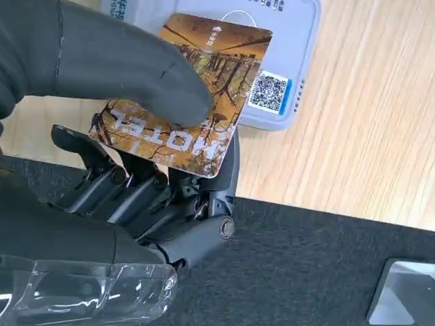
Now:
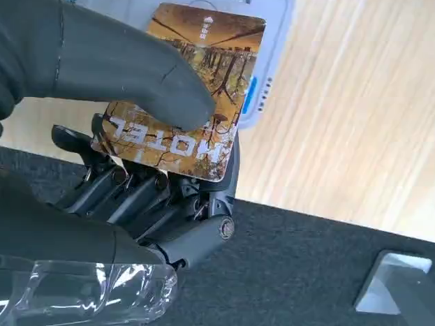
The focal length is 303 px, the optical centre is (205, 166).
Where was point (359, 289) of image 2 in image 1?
[371, 300]
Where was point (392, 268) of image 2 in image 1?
[401, 276]
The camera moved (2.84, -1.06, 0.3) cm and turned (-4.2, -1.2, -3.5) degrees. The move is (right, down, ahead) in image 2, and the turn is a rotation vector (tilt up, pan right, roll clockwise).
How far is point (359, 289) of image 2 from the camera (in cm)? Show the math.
Same point in image 1: (371, 300)
Lens distortion: small
With the camera's turn undone = (371, 300) rotated by (4.2, 1.2, 3.5) degrees = (366, 285)
Shift in x = 366 - 359 = 7 px, too small to triangulate
Estimated depth ~ 129.6 cm
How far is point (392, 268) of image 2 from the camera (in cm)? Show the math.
Same point in image 1: (401, 276)
Lens distortion: small
With the camera's turn undone = (401, 276) rotated by (4.2, 1.2, 3.5) degrees = (399, 264)
Shift in x = 399 - 392 = 7 px, too small to triangulate
Estimated depth ~ 124.1 cm
